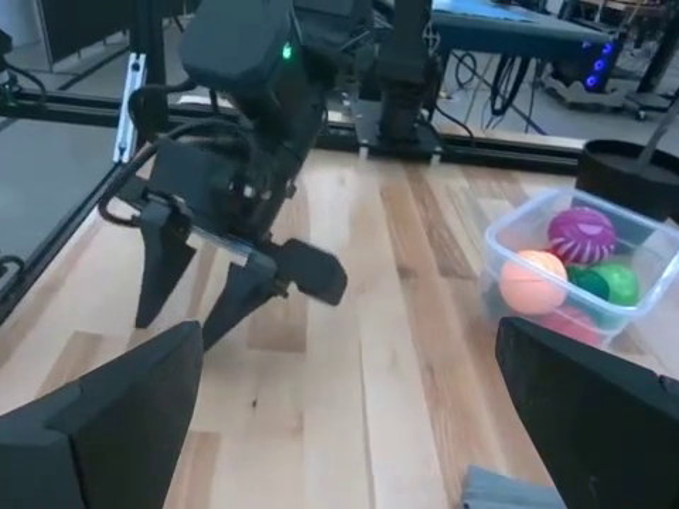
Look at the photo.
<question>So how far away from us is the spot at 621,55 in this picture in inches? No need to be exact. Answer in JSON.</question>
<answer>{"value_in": 184}</answer>
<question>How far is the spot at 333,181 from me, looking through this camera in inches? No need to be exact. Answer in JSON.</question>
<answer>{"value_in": 24}</answer>
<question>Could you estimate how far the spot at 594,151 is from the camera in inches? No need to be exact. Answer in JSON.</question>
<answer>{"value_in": 22}</answer>
